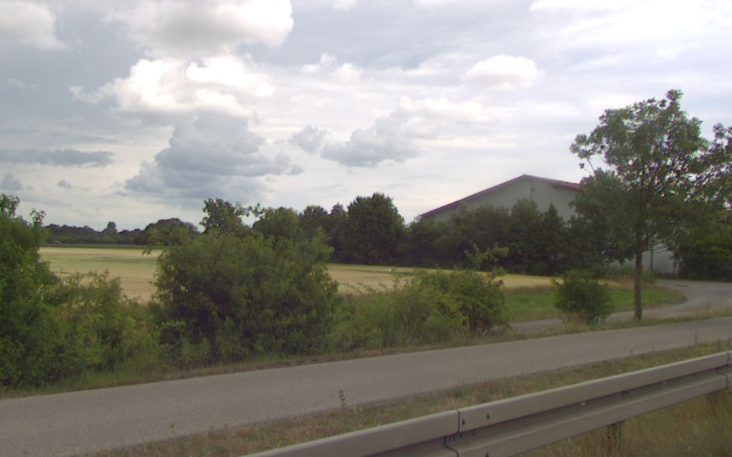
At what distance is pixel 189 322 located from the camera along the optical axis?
36.4 feet

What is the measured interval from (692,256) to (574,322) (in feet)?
186

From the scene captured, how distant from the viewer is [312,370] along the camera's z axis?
9.67 m

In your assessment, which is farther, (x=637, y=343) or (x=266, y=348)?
(x=637, y=343)

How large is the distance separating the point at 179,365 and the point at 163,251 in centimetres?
184

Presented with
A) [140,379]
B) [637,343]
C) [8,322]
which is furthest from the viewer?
[637,343]

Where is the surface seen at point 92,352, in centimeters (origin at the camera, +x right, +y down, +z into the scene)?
(-369, 161, 916)

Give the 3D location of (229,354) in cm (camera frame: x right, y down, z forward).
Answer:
(-211, 188, 1080)

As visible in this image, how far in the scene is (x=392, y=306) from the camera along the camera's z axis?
48.6 feet

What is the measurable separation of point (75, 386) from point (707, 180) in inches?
784

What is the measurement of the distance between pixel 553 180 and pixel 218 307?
2778 inches

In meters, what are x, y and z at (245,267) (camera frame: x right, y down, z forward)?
(-1.93, 0.61, 11.26)

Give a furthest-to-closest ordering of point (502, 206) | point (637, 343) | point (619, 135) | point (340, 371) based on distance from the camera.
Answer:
point (502, 206) → point (619, 135) → point (637, 343) → point (340, 371)

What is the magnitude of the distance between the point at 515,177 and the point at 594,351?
68.8 m

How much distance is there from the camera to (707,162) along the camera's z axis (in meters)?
22.2

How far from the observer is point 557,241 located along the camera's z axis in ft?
211

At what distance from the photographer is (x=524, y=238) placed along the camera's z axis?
212 feet

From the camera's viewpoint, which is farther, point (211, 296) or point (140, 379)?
point (211, 296)

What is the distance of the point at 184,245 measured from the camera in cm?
1151

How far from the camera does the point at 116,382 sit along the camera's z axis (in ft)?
27.7

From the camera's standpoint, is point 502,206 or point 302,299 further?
point 502,206

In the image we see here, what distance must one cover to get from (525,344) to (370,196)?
6303 cm

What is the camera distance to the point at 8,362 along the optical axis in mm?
8039
